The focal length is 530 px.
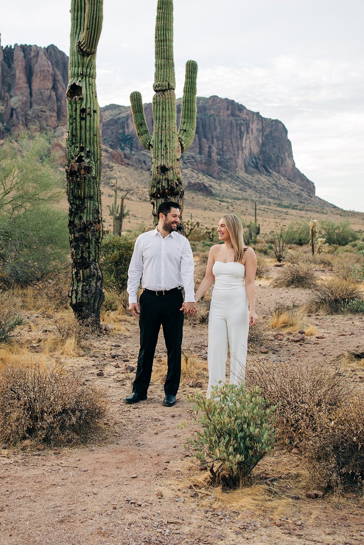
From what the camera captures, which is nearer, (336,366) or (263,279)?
(336,366)

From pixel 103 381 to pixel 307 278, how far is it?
386 inches

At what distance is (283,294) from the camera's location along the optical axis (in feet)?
46.9

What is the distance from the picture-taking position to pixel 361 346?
815cm

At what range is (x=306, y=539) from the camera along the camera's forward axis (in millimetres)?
3028

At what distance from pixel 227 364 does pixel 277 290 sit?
7354 millimetres

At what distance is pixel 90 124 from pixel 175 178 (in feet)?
5.96

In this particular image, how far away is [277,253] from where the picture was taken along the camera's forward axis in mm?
23355

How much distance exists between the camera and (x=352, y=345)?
834cm

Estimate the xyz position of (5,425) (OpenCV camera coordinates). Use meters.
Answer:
(-1.51, 1.30, 4.62)

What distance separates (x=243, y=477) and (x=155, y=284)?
2.35m

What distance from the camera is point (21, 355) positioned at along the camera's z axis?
7481mm

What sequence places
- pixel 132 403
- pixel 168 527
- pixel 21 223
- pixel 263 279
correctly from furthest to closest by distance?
pixel 263 279, pixel 21 223, pixel 132 403, pixel 168 527

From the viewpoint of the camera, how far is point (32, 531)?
3.09m

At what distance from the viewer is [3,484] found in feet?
12.3

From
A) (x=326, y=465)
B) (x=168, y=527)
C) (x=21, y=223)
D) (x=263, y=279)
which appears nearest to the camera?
(x=168, y=527)

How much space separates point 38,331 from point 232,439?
6.13m

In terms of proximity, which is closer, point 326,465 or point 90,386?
point 326,465

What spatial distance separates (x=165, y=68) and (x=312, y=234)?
16832mm

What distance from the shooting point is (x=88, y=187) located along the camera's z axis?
923 centimetres

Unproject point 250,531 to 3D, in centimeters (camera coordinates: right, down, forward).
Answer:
(38, 145, 314)

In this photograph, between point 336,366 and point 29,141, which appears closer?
point 336,366

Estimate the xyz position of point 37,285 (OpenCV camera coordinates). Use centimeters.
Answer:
(-358, 31, 1318)
